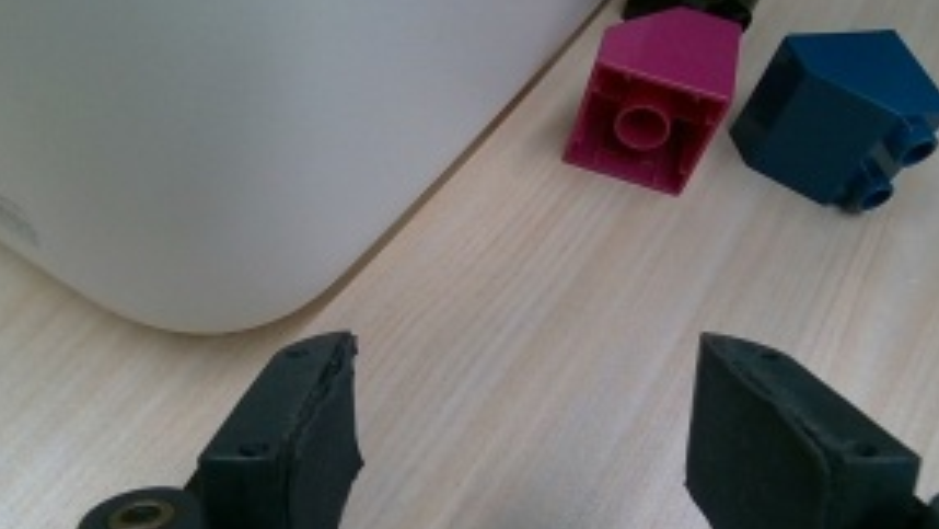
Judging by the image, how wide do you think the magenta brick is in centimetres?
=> 3.1
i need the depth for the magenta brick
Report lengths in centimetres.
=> 16.4
